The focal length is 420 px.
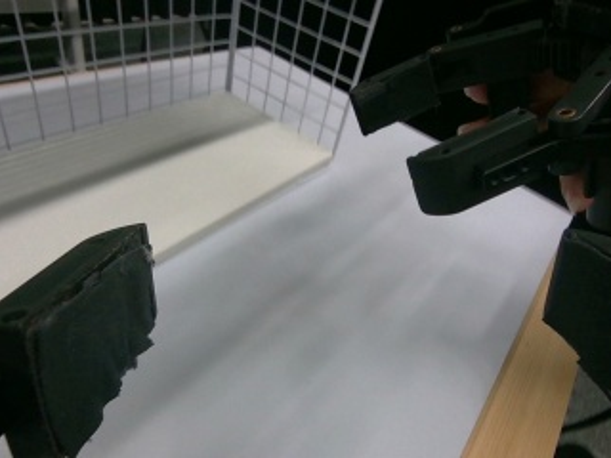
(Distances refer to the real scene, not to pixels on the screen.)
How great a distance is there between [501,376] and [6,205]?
14.50 inches

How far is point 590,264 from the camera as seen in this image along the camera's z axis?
0.08 meters

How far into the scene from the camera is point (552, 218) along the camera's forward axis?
45.7 centimetres

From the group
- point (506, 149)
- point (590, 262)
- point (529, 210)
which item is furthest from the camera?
point (529, 210)

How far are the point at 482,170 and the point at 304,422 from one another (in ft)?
0.56

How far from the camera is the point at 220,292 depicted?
28.2cm

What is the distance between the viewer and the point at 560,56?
6.58 inches

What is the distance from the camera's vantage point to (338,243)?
34.7 centimetres

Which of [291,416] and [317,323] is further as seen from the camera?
[317,323]

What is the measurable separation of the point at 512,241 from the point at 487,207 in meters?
0.05

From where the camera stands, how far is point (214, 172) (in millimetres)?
359

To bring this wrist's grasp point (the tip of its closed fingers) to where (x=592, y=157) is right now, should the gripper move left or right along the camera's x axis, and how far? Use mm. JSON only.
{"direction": "right", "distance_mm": 74}

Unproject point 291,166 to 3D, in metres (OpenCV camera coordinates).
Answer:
(-0.013, -0.058, 0.391)

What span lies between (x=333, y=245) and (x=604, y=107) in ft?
0.76

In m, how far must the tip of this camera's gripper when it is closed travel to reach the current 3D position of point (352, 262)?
0.22

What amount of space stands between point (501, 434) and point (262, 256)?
0.20 metres

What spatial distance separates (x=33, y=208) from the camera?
0.28m

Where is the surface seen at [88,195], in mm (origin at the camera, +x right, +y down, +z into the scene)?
(-157, -24, 303)

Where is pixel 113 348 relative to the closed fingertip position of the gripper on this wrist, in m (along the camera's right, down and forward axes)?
(-0.045, 0.013, -0.041)

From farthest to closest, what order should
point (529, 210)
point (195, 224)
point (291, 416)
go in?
1. point (529, 210)
2. point (195, 224)
3. point (291, 416)

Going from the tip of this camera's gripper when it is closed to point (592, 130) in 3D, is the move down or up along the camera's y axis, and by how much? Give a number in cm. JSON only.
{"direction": "up", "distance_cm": 3.7}

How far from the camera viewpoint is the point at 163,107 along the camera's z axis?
418mm

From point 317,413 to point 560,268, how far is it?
0.19 m

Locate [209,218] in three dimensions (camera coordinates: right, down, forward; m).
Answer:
(-0.073, -0.008, 0.316)

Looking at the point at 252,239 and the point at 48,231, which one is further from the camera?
the point at 252,239

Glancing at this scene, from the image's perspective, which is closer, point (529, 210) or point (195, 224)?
point (195, 224)

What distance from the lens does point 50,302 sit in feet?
0.19
